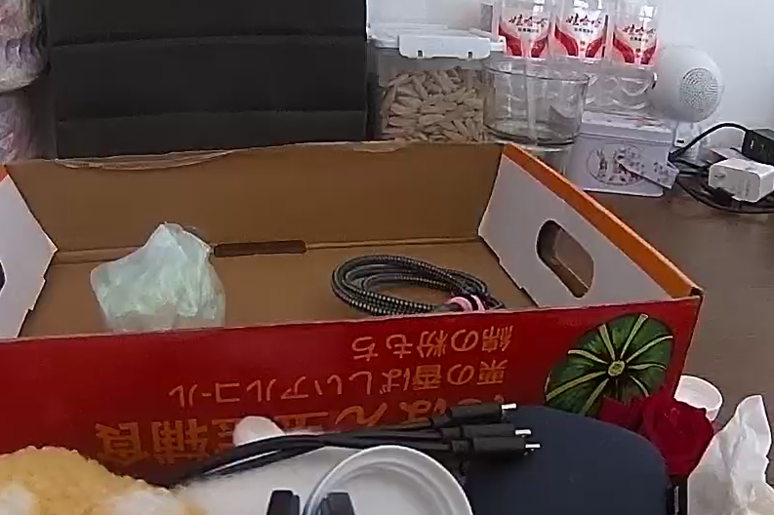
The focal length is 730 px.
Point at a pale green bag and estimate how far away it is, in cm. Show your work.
Pixel: (157, 293)
Opposite edges: (90, 283), (217, 273)
Span in pixels = sqrt((217 - 90)^2 + (283 - 273)^2) = 127 px
Real span ≈ 6.0 cm
Depth = focal length * real span / span in pixels = 730 * 6.0 / 127 = 34.5 cm
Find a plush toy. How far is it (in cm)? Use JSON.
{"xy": [64, 507], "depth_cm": 18.7}
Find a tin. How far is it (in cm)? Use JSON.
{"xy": [626, 161], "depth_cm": 59.5}
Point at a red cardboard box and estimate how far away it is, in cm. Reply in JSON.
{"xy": [221, 380], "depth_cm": 25.2}
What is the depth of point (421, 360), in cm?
25.9
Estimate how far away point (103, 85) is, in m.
0.552
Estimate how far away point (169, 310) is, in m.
0.324
